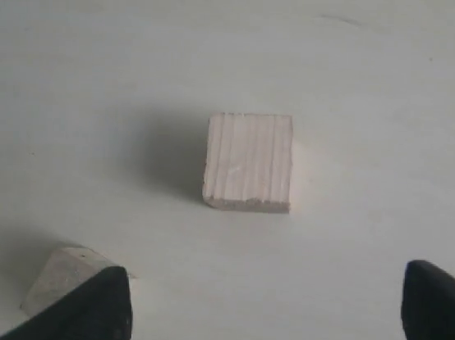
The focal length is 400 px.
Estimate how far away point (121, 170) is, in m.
0.285
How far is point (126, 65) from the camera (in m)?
0.303
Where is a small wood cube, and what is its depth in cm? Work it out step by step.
Position in the image: (249, 159)
Edges: (206, 160), (292, 164)
Size in the image = √((292 - 206)² + (164 - 160)²) = 86 px
Real size ≈ 4.9 cm
Distance from the camera = focal length × real size / size in the image = 400 × 4.9 / 86 = 22.8 cm
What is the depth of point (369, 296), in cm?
25.5
